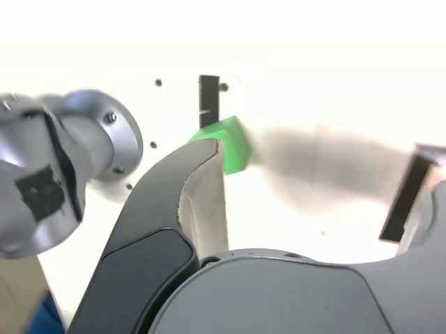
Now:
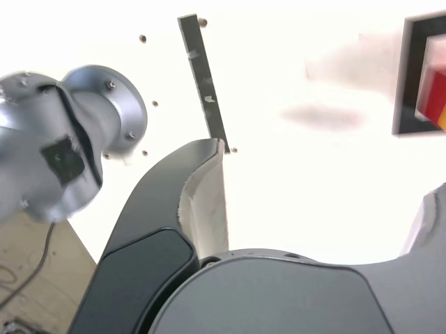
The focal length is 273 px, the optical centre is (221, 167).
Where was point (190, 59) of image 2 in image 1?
[201, 114]
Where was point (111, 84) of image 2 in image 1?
[113, 117]
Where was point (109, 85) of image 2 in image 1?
[110, 117]
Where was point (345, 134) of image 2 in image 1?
[332, 224]
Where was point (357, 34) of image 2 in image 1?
[368, 142]
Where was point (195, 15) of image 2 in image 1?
[218, 77]
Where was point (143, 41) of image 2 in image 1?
[158, 85]
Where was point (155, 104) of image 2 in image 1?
[154, 145]
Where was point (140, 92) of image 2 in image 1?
[140, 129]
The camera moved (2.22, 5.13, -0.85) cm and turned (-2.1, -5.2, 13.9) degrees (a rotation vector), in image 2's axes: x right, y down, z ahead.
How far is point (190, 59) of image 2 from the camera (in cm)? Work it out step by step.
In image 1: (201, 114)
Lens distortion: small
Corrected for the turn = (201, 114) rotated by (2.1, 5.2, -13.9) degrees = (212, 107)
Shift in y = 107 - 59 = 48 px
Pixels from centre = 107 - 167 = -60 px
Depth = (focal length × move down - pixels from centre × move ahead) / shift = (273 × 5.13 - (-60) × (-0.85)) / 48 = (1400.49 - 51) / 48 = 1349.49 / 48 = 28.1 cm
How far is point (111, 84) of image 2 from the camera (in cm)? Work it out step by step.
In image 1: (113, 117)
Lens distortion: small
Corrected for the turn = (113, 117) rotated by (2.1, 5.2, -13.9) degrees = (130, 132)
Shift in y = 132 - 84 = 48 px
Pixels from centre = 132 - 167 = -35 px
Depth = (focal length × move down - pixels from centre × move ahead) / shift = (273 × 5.13 - (-35) × (-0.85)) / 48 = (1400.49 - 29.75) / 48 = 1370.74 / 48 = 28.6 cm
